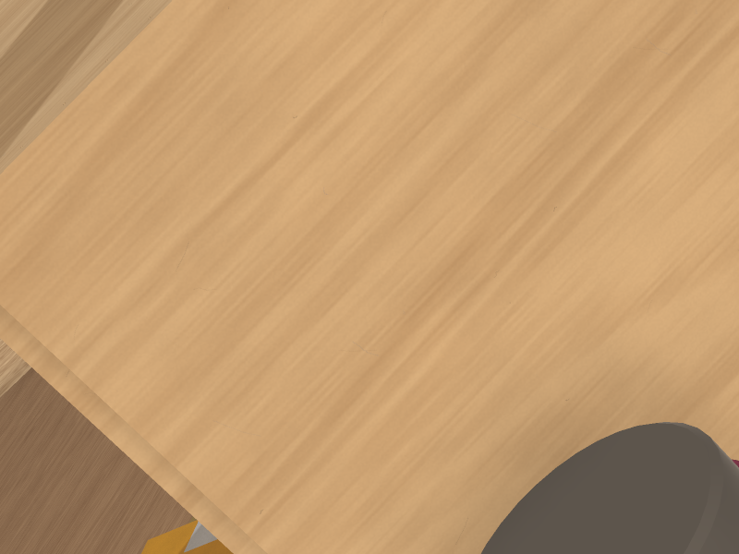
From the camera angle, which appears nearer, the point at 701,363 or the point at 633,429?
the point at 633,429

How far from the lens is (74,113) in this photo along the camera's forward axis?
562mm

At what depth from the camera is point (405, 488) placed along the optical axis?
61.0 centimetres

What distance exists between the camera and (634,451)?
57.6 cm

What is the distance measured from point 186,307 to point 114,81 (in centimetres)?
5.8

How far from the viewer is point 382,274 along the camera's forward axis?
0.59 m

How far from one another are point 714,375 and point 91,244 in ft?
0.56

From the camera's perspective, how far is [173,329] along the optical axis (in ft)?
1.91

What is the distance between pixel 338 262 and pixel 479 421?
58 mm

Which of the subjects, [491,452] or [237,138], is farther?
[491,452]

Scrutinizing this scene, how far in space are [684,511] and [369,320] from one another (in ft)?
0.33

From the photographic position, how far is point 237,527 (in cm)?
60.2

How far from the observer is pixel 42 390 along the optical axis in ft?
14.01

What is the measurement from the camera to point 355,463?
60.4cm

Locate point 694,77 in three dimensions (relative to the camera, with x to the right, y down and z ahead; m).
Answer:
(0.082, -0.051, 0.609)

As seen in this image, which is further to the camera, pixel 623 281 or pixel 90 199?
pixel 623 281

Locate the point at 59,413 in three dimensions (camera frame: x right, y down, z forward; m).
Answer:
(-0.532, 0.234, 4.127)

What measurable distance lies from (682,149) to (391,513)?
0.12 meters

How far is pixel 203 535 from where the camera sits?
988mm

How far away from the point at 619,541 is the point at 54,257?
0.15 metres

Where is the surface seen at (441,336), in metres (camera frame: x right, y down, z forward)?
(0.018, 0.015, 0.603)
